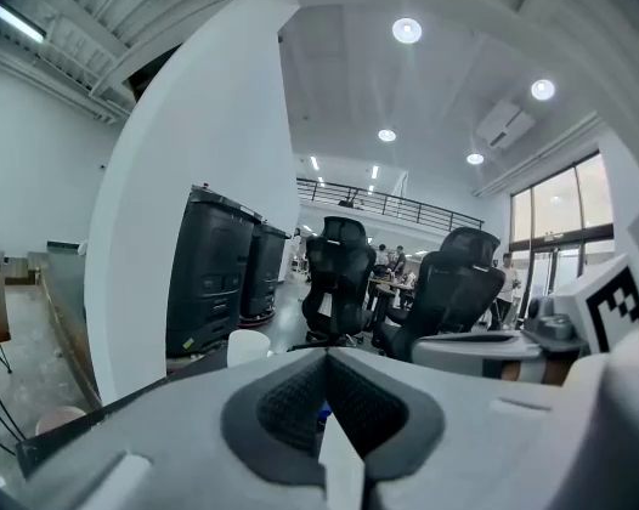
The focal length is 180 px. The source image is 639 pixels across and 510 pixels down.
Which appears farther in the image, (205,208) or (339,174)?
(339,174)

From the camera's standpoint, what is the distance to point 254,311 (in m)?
1.67

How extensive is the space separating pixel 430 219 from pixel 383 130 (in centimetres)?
316.7

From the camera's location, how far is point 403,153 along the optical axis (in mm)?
4986

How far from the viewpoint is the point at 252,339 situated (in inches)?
13.13

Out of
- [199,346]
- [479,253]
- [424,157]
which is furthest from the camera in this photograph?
[424,157]

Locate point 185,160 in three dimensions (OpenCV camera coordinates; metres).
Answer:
(-0.462, -0.327, 0.519)

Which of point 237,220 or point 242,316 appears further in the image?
point 242,316

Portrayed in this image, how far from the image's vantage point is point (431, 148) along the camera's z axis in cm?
458.3

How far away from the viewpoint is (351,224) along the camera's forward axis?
3.675 ft

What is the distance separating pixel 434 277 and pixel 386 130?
556.8cm

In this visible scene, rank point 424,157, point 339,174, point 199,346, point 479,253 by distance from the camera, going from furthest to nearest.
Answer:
1. point 339,174
2. point 424,157
3. point 199,346
4. point 479,253

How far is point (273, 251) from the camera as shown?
6.037 ft

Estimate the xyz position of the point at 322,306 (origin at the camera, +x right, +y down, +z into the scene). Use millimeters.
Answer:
(20, 358, 1237)

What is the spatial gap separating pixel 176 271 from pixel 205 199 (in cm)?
39.2

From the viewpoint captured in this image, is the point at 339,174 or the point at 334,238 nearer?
the point at 334,238

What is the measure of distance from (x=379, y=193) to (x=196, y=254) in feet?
19.56

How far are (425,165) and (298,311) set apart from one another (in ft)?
18.90

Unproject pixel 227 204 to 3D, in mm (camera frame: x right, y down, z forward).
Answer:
(-479, -266, 895)

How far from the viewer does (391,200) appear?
5.72 meters

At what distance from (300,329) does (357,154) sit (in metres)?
5.53

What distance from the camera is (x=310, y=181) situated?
238.40 inches

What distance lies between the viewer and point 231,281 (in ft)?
3.61
